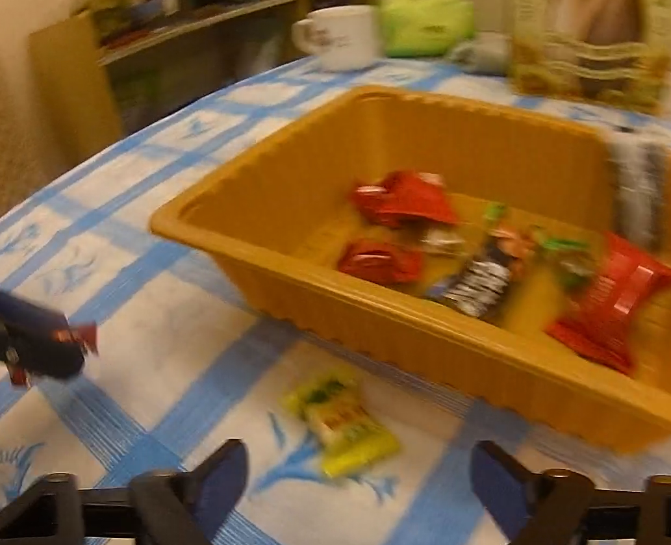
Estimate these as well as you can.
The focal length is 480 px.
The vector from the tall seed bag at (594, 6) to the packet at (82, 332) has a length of five hundred forty-two millimetres.
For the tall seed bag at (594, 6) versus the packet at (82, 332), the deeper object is the tall seed bag.
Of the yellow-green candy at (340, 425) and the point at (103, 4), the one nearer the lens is the yellow-green candy at (340, 425).
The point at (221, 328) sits two hundred fifty-eight millimetres from the camera.
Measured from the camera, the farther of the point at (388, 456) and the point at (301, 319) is the point at (301, 319).
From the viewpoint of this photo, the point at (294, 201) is two hundred ninety-nine millimetres away.
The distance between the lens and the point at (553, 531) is sixty-four millimetres.
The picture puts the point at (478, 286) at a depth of two hundred thirty-six millimetres.
